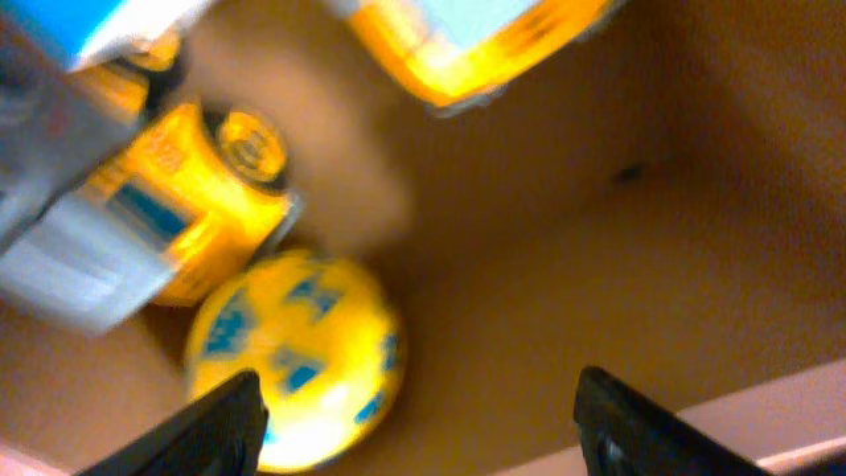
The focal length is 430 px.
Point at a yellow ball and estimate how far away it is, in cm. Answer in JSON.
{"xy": [298, 323], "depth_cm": 12.3}
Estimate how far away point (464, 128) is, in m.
0.147
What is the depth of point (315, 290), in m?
0.129
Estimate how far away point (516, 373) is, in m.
0.127
